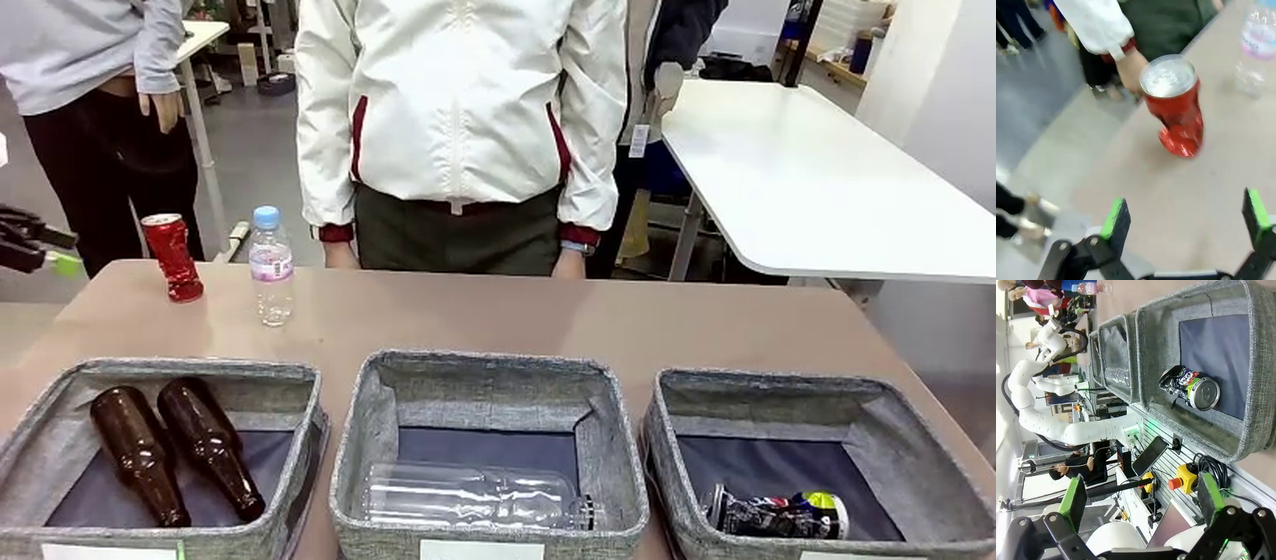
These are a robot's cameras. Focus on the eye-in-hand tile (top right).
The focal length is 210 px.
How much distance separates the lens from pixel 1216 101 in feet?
1.006

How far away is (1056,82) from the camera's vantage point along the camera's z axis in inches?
68.63

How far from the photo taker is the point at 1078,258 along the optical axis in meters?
0.094

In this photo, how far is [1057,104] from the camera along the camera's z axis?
158.5 cm

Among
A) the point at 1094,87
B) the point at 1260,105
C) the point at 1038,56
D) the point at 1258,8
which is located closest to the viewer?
the point at 1258,8

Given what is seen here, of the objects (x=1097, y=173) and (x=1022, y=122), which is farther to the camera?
(x=1022, y=122)

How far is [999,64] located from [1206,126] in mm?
2896

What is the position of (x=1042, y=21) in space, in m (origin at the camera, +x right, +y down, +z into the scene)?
(-1.441, -1.793, 2.638)

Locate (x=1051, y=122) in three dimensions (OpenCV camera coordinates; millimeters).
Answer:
(-633, -134, 1499)

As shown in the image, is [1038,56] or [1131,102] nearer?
[1131,102]

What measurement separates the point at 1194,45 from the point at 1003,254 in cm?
146.0

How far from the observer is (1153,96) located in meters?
0.178

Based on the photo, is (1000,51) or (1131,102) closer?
(1131,102)

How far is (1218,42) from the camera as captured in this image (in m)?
0.385

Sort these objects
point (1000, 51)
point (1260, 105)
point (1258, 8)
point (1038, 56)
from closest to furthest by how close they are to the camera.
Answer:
point (1258, 8) → point (1260, 105) → point (1038, 56) → point (1000, 51)

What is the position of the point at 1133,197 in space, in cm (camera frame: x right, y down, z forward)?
(-0.4, 7.0, 25.0)

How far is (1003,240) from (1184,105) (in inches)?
56.18

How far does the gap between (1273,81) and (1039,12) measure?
370.7cm

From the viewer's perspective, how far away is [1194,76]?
172 mm

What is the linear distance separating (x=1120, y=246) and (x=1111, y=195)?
5.60 inches

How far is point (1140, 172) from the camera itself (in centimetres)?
26.5

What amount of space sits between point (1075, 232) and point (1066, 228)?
6.1 cm

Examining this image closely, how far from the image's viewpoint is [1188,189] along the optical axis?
9.60 inches
